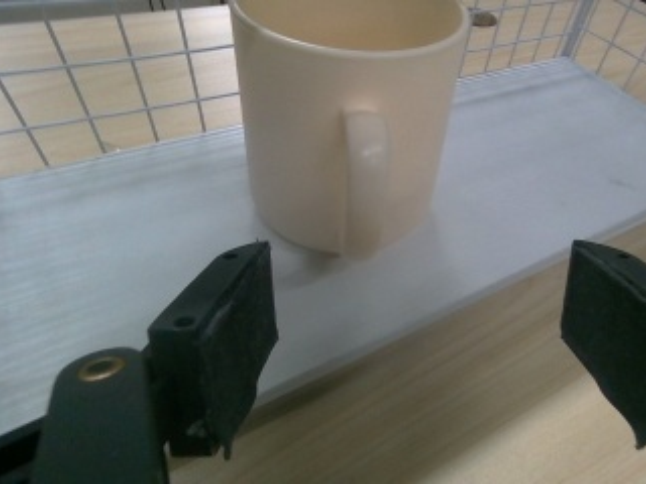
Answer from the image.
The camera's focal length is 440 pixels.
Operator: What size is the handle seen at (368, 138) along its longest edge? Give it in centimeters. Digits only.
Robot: 5
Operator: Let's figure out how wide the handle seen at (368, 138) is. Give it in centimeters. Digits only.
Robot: 1
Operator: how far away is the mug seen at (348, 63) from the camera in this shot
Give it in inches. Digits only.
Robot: 5
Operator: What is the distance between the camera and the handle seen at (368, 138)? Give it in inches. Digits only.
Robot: 5
